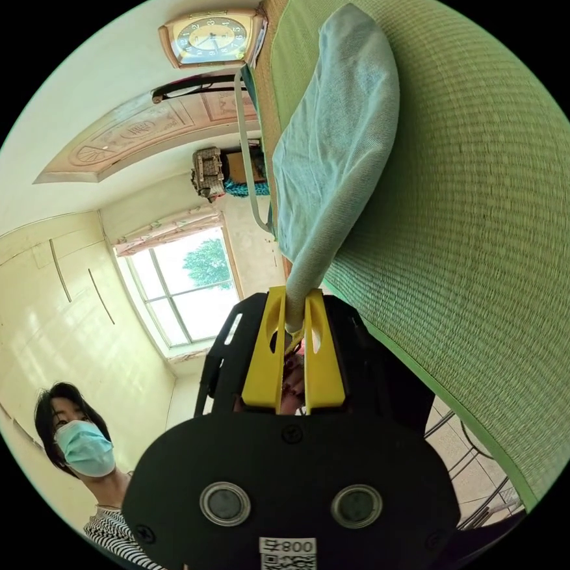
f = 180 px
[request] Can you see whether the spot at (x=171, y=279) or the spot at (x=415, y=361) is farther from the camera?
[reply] the spot at (x=171, y=279)
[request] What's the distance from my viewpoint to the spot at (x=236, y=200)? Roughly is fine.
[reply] 2.6 m
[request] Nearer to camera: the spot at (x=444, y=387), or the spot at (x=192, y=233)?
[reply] the spot at (x=444, y=387)
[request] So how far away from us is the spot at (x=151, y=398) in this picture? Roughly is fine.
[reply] 2.6 m
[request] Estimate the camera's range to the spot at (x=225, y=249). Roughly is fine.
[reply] 2.9 m
